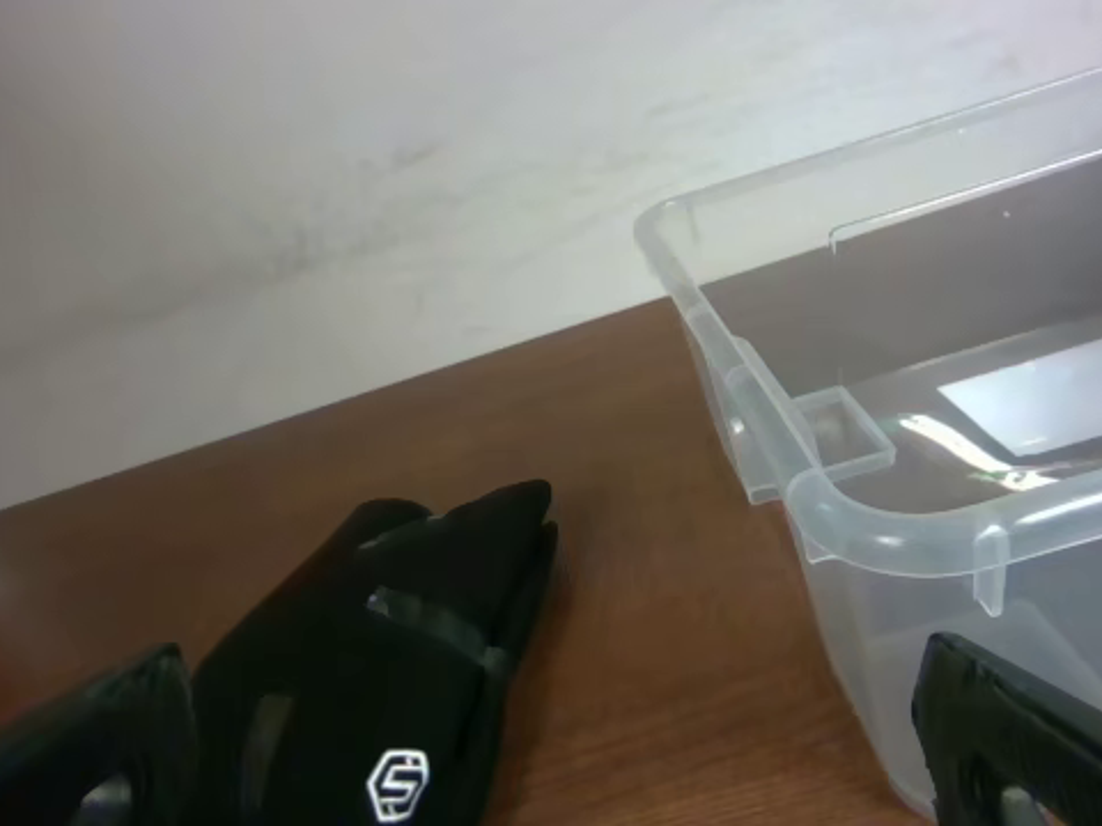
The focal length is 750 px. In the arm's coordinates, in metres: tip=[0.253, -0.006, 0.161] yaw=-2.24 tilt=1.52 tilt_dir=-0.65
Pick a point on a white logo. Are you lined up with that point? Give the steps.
White logo: pixel (398, 785)
Where the gripper would land, going straight down: below the image
Offset right in the image ≈ -0.093 m
Offset up in the image ≈ 0.087 m
Image right, in the arm's axes = (cos(yaw), sin(yaw)) = (cos(-2.24), sin(-2.24)) = (-0.620, -0.784)
Image up, in the arm's axes = (-sin(yaw), cos(yaw)) = (0.784, -0.620)
Move = offset right × image right + offset up × image up = -0.093 × (-0.620, -0.784) + 0.087 × (0.784, -0.620) = (0.126, 0.019) m
Goal = tip + move = (0.253, -0.006) + (0.126, 0.019) = (0.379, 0.013) m
Distance to move = √(0.126² + 0.019²) = 0.127 m
Lined up (within 0.02 m)? 0.127 ≥ 0.02, so no
